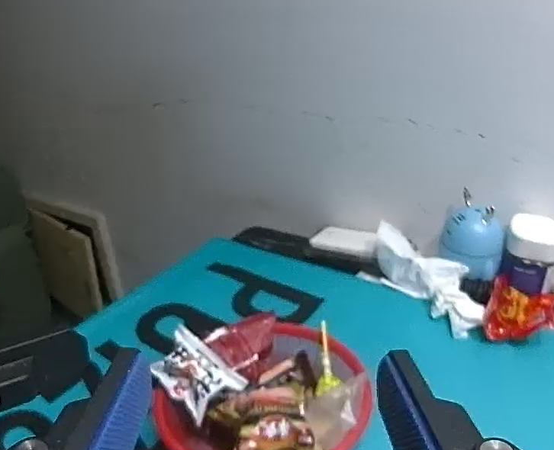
sensor-to-point at [37, 24] distance	91.1 cm.
the point at [441, 300] z-depth	50.7 cm.
the point at [387, 371] → the point at [441, 300] length	42.8 cm.
closer to viewer the point at [359, 96] vs the point at [29, 96]	The point at [359, 96].
depth to the point at [309, 229]	74.0 cm.
direct distance the point at [37, 24]–the point at [29, 96]	20.4 cm.
the point at [387, 371] depth	11.2 cm.
the point at [326, 226] depth from viewpoint	72.3 cm.
